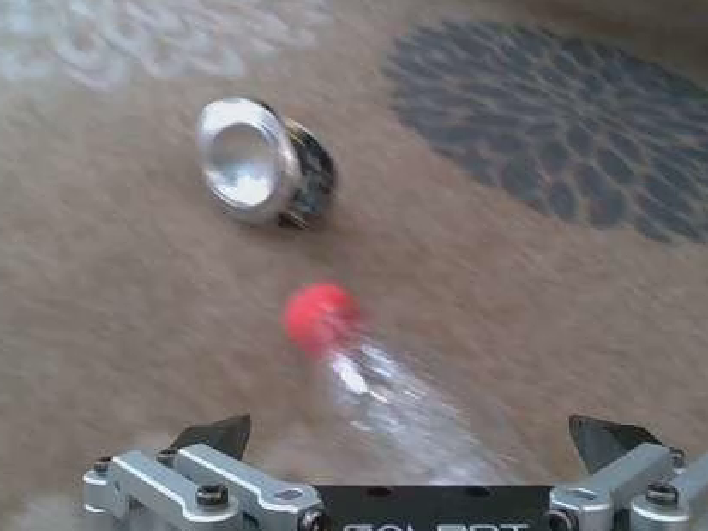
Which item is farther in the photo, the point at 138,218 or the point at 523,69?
the point at 523,69

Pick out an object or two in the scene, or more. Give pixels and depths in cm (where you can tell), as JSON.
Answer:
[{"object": "red cap", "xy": [321, 314], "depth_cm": 28.5}, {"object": "bottle", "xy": [396, 410]}]

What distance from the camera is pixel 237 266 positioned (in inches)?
14.20

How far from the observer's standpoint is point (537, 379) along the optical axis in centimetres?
33.3

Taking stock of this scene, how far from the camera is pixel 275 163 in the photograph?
1.167ft

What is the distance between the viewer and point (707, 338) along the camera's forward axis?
1.241 feet

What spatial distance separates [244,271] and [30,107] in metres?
0.206

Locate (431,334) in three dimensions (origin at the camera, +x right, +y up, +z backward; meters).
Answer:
(0.040, -0.036, -0.346)

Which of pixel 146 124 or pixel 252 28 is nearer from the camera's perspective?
pixel 146 124

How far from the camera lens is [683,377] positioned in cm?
35.1

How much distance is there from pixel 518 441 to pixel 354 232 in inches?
6.25

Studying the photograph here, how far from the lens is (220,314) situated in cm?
33.2

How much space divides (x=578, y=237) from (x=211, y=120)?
0.241 meters

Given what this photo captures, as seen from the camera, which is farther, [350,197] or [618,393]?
[350,197]

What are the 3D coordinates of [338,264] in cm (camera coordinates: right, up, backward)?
(-0.9, 0.0, -37.5)

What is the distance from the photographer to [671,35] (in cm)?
78.7

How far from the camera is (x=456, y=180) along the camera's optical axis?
0.462 m

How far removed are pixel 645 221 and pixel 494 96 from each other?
18.0 cm
